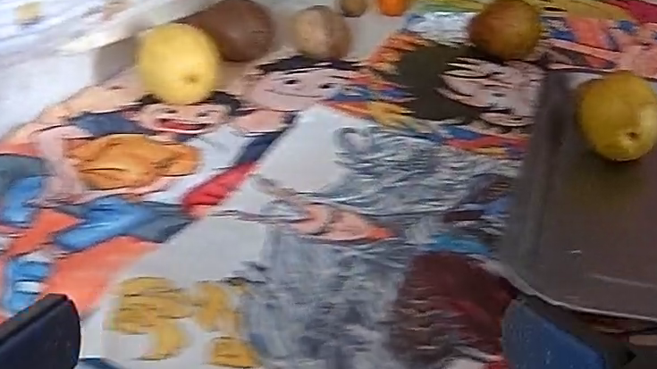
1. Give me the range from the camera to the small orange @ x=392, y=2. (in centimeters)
Approx. 65.3 cm.
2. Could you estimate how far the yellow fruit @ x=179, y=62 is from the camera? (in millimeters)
Approx. 435 mm.
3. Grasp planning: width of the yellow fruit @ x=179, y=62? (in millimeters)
Approx. 58 mm.
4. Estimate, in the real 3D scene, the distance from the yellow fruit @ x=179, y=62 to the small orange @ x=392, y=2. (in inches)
Approx. 11.5 in.
